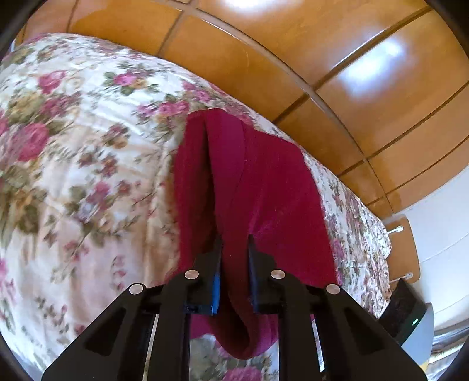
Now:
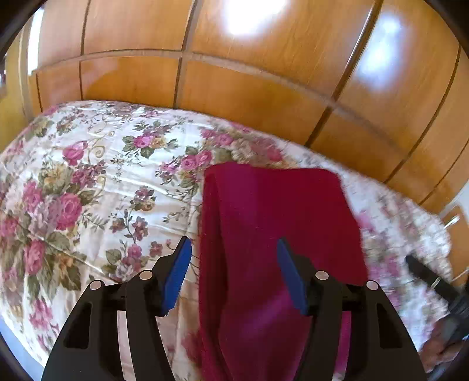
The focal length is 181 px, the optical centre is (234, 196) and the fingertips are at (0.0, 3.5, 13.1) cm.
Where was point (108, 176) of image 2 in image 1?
[81, 108]
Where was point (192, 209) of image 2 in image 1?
[165, 153]
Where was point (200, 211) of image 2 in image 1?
[174, 156]
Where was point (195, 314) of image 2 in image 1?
[163, 263]
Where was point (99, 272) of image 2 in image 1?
[60, 211]
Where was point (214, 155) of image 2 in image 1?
[191, 107]
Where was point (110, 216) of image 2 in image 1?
[78, 149]
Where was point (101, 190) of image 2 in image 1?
[73, 121]
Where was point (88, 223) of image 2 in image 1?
[54, 155]
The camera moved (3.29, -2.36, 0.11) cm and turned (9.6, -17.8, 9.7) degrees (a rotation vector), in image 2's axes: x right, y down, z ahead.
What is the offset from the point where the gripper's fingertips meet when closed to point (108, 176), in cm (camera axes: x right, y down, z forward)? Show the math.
Same point in image 1: (81, 108)
Lens distortion: too large to triangulate
Depth by eye ≈ 22.1 cm
Right of the camera ≈ -18.9 cm
Down from the camera ≈ -2.9 cm
Offset = (right, down, depth) − fingertips = (-18.9, -2.9, 22.1) − (0.0, 3.5, 13.1) = (-18.9, -6.4, 9.0) cm
Between the fingers? no
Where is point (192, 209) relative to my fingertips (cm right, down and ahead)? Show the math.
Same point in image 1: (165, 153)
Lens distortion: too large to triangulate
Depth by eye ≈ 23.4 cm
Right of the camera = (x − centre x) × depth / focal length = (192 − 234) × 23.4 / 181 = -5.4 cm
Down from the camera = (y − centre y) × depth / focal length = (209 − 196) × 23.4 / 181 = 1.7 cm
Offset = (right, down, depth) − fingertips = (-5.4, 1.7, 23.4) − (0.0, 3.5, 13.1) = (-5.4, -1.8, 10.3) cm
Between the fingers? no
